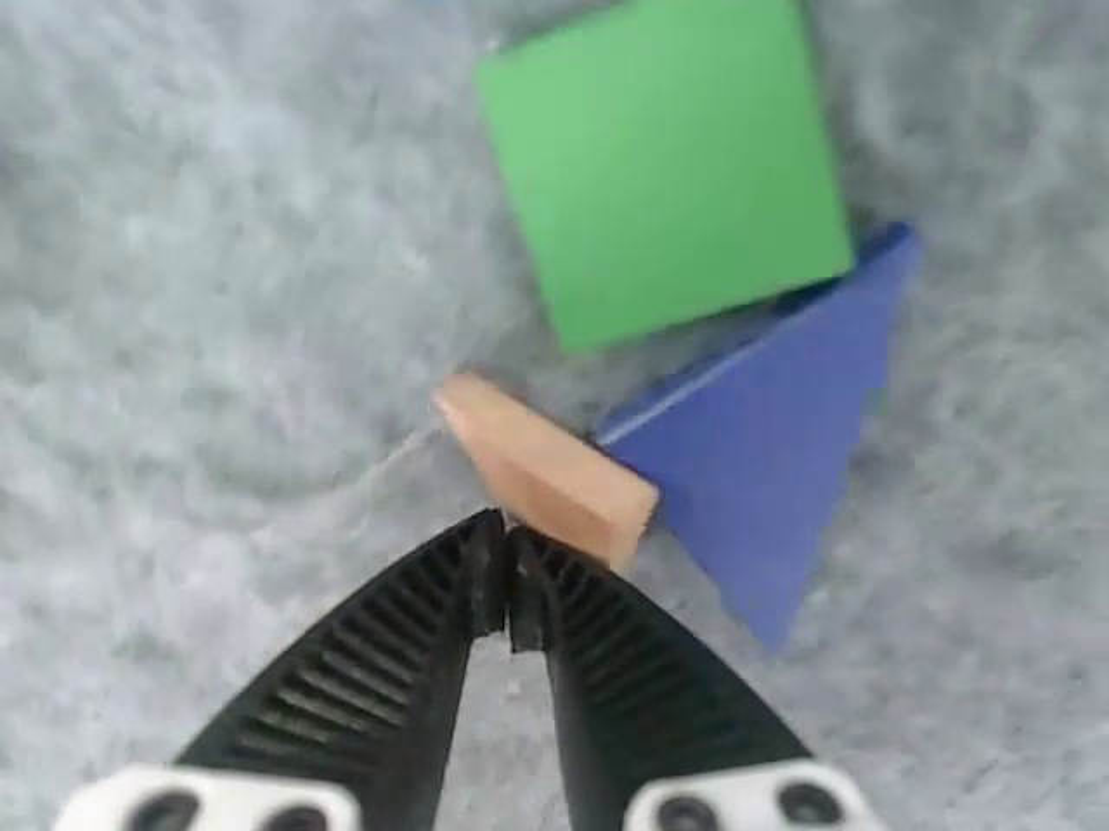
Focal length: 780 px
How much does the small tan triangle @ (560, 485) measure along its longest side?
I'd say 3.5 cm.

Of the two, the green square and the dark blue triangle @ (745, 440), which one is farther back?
The dark blue triangle is further away.

